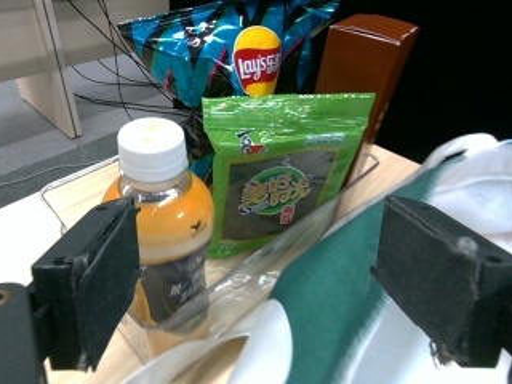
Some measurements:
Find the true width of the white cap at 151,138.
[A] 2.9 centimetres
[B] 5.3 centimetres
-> A
